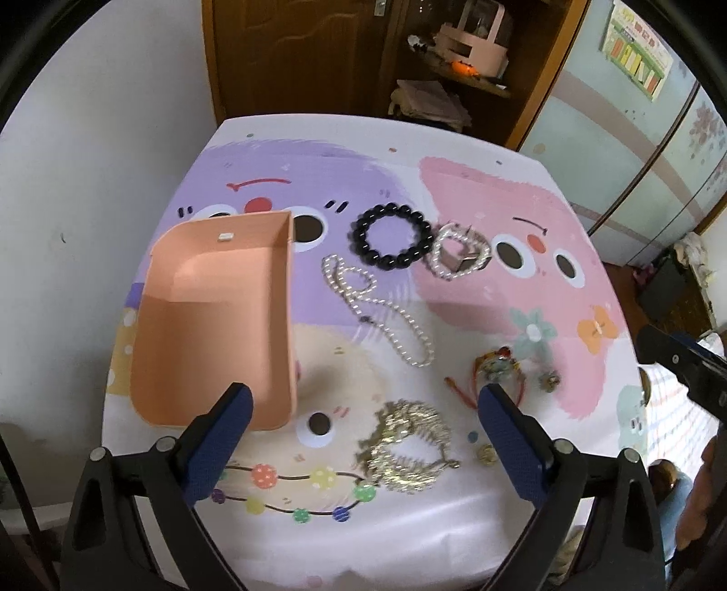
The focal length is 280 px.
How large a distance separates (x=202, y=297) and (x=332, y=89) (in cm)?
135.3

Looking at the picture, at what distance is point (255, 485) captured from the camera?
0.166m

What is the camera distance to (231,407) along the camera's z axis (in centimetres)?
8.8

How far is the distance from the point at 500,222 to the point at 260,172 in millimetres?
323

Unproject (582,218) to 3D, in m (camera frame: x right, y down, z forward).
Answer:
(1.112, -0.455, 1.030)

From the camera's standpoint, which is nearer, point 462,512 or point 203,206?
point 462,512

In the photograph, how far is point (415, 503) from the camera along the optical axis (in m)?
0.173

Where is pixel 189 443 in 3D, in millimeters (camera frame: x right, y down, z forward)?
(-52, 41, 66)

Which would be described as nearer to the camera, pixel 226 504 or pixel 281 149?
pixel 226 504

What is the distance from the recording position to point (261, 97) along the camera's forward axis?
104.9 cm

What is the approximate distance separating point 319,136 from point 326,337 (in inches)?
12.64

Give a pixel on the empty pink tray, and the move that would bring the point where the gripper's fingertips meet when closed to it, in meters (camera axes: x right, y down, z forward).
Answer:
[214, 328], offset (-0.126, -0.018, 0.086)

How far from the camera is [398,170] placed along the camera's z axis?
348mm

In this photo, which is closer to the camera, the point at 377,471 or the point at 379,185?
the point at 377,471

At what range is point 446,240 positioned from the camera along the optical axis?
298 millimetres

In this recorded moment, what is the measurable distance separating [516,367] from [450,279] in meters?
0.109

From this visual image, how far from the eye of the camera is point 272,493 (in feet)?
0.542

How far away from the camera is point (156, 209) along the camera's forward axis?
78.6 centimetres
